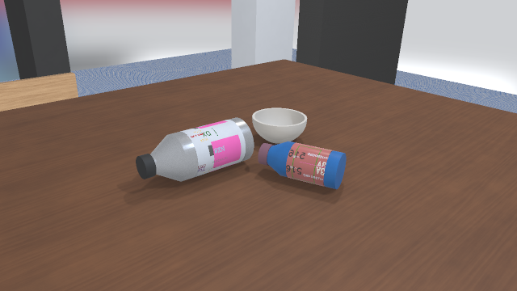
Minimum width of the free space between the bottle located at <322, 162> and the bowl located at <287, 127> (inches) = 2.3
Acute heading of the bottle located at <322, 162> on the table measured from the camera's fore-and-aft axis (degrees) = 64
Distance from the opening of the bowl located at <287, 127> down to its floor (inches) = 1.4
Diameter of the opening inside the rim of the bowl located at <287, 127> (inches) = 3.2
